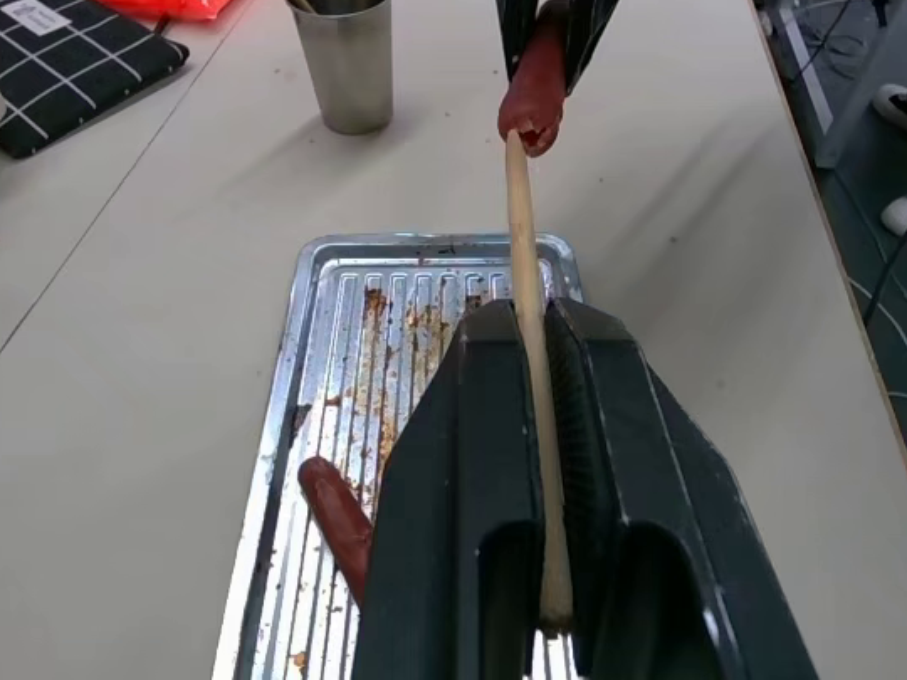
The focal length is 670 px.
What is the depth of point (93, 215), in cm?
36.9
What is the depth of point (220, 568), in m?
0.24
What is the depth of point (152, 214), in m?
0.37
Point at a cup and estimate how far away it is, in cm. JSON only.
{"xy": [346, 51], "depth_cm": 37.2}
